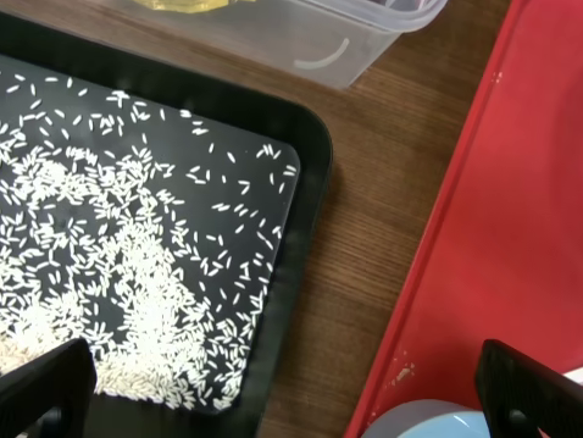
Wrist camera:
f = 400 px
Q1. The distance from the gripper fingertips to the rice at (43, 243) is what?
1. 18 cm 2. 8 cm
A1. 1

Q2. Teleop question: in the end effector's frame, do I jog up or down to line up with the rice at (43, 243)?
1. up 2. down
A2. 2

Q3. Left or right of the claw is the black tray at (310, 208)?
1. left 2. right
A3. 2

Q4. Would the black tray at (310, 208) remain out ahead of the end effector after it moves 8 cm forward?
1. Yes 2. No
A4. 1

